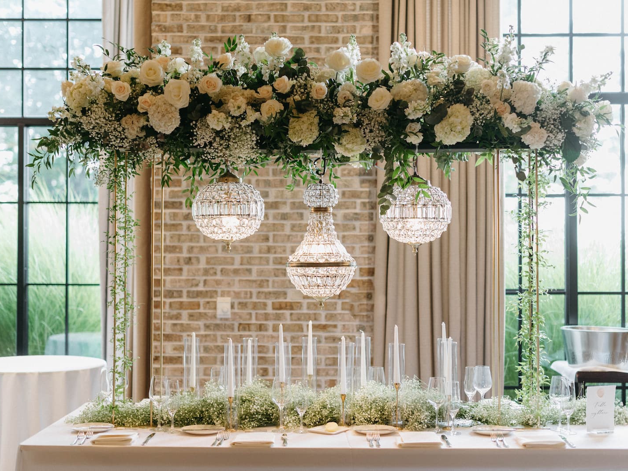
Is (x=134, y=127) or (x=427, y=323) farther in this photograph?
(x=427, y=323)

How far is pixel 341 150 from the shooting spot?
2195 millimetres

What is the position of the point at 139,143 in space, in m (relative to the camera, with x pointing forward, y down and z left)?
(2.26, -0.33, 0.63)

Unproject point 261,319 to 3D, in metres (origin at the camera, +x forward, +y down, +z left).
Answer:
(3.71, 0.50, 0.31)

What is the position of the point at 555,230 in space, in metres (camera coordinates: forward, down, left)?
(4.04, -0.03, -1.55)

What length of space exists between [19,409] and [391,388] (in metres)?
1.96

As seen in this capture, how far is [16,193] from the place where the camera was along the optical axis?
14.4ft

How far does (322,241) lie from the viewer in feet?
7.46

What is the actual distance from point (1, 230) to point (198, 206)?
2.72m

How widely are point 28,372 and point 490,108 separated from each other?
8.32ft

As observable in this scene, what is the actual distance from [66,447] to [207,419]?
0.46 meters

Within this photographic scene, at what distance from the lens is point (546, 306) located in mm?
4017

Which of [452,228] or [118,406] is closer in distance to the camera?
[118,406]

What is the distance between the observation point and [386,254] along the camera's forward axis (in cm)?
373

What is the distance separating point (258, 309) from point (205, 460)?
1721mm

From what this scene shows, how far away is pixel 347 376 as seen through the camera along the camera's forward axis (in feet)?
7.61

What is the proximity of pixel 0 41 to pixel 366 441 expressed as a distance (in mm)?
3871

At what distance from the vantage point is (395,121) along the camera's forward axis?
2.20m

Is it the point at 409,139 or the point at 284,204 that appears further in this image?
the point at 284,204

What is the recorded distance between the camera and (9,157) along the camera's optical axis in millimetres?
4366

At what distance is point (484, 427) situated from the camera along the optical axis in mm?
2164
